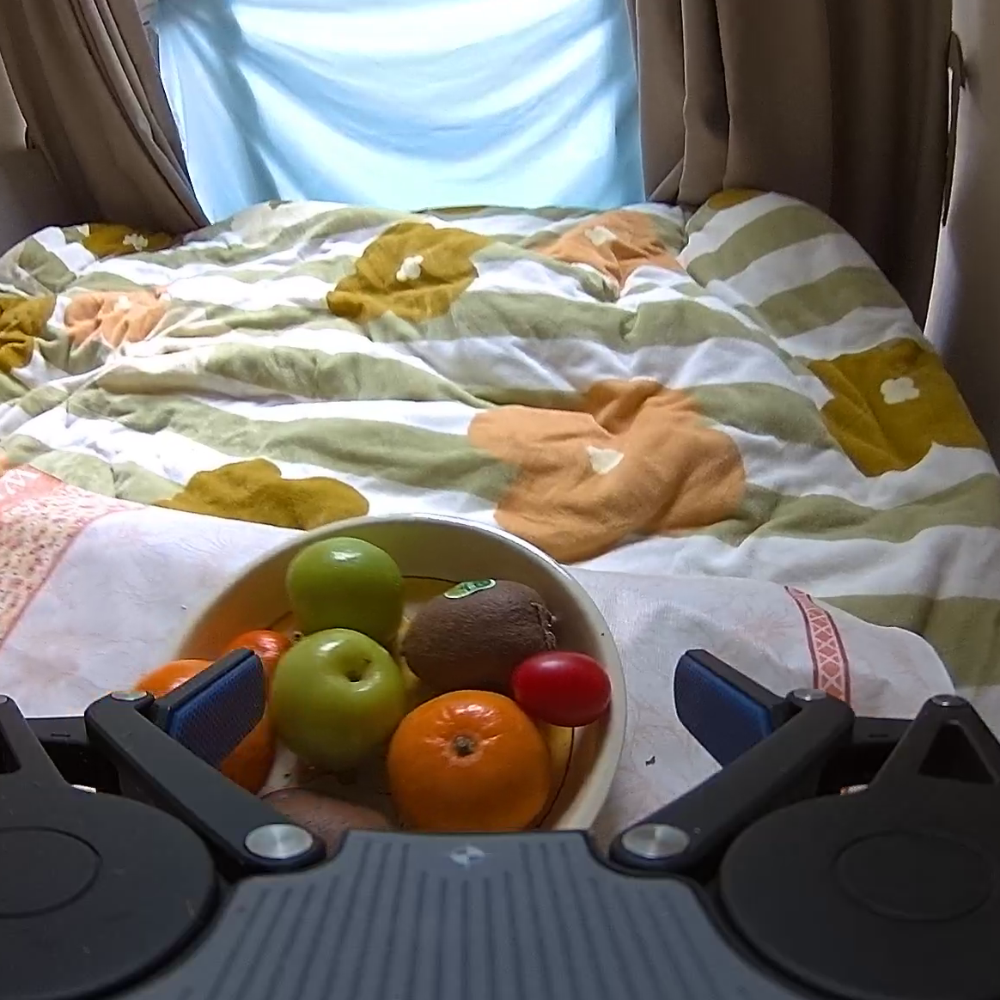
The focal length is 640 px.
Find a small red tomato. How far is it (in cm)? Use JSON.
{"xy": [563, 687], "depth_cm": 22.0}
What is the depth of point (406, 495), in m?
0.64
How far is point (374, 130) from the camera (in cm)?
130.7
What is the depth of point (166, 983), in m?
0.04
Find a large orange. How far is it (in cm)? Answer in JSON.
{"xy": [466, 757], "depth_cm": 20.3}
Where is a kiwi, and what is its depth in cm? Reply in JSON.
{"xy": [466, 641], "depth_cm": 24.7}
